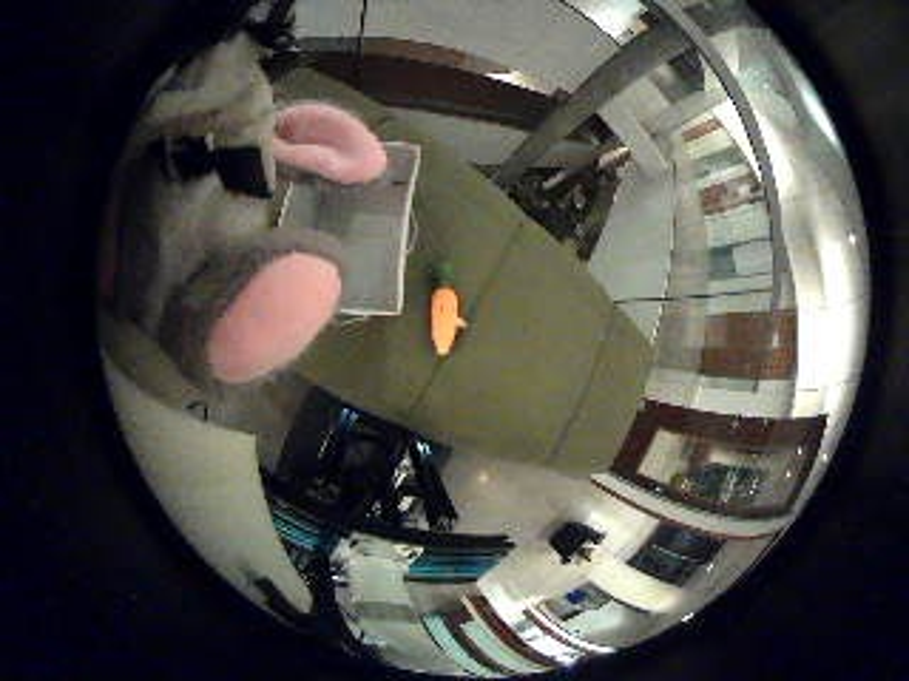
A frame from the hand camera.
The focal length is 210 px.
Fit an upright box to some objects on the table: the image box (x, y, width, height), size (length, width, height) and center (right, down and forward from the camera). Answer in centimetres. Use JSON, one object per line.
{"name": "orange toy carrot", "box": [432, 264, 37, 94], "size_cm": [21.3, 8.4, 6.4], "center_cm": [-1.1, -7.4, 51.9]}

